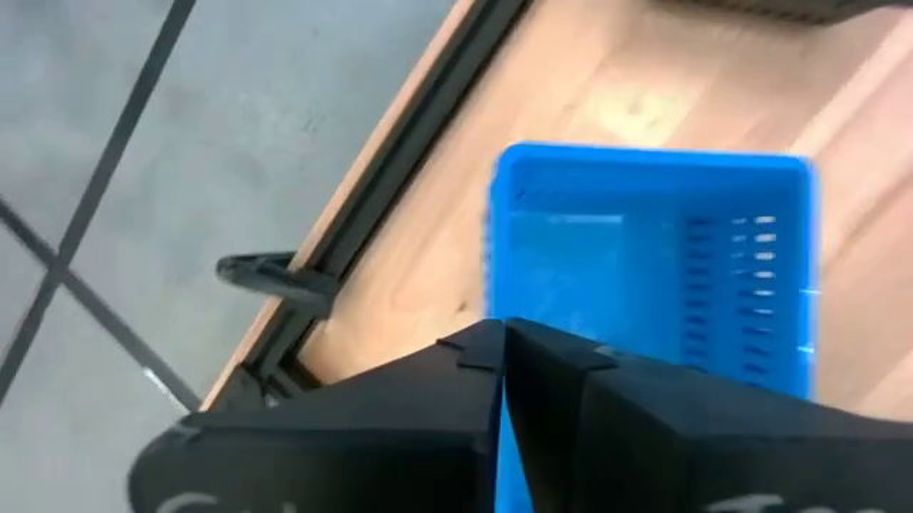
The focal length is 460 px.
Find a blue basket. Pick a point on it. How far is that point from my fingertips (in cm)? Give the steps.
Where the fingertips would meet: at (502, 340), depth ≈ 11.0 cm
Blue basket: at (651, 242), depth ≈ 23.3 cm
Forward = object depth − fingertip depth = 23.3 − 11.0 = 12.3 cm
Right of the fingertips ≈ 8.7 cm
Down from the fingertips ≈ -2.8 cm
Straight-line distance = √(forward² + right² + down²) = √(12.3² + 8.7² + (-2.8)²) = 15.3 cm
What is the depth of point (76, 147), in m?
1.536
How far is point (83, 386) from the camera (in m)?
1.565
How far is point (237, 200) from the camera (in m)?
1.333
